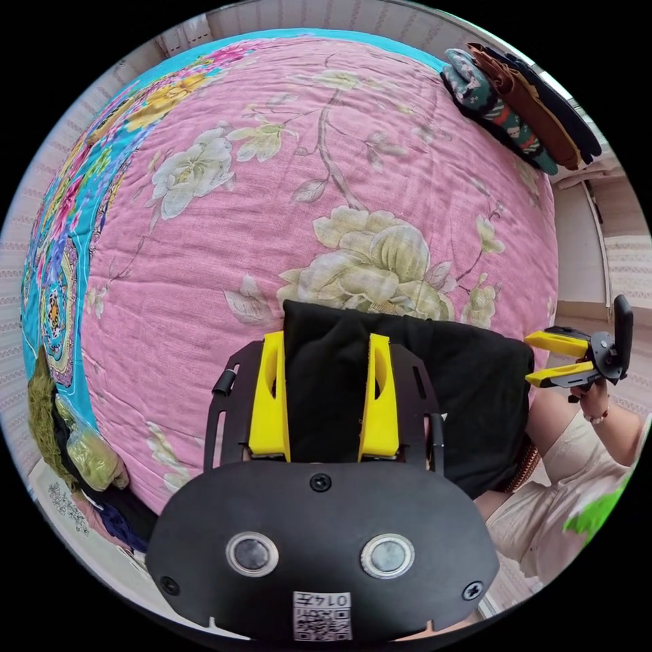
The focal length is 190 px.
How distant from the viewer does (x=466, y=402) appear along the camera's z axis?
204mm

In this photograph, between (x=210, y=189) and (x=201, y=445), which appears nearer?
(x=210, y=189)

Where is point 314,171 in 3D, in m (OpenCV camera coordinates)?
(-0.017, -0.186, 0.173)

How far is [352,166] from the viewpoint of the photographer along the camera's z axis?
0.583 feet

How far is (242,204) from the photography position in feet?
0.56

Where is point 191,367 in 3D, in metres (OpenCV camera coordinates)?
(-0.162, 0.040, 0.186)

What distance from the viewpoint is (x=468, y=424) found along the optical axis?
20.9 cm

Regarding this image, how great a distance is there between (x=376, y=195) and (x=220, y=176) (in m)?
0.19

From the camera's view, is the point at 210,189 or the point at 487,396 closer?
the point at 210,189

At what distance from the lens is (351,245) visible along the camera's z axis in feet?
0.63

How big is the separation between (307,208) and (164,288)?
0.19 m

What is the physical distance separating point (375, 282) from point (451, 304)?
10.6 cm

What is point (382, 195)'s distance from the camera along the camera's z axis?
0.19 metres

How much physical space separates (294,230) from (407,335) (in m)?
0.16

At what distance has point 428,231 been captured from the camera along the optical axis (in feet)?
0.65

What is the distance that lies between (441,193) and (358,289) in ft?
0.63

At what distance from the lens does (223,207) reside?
166mm

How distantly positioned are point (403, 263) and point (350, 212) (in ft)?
0.27

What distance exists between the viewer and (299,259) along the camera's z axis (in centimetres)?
18.9

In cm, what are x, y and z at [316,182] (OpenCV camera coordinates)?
(-1.5, -17.0, 17.6)
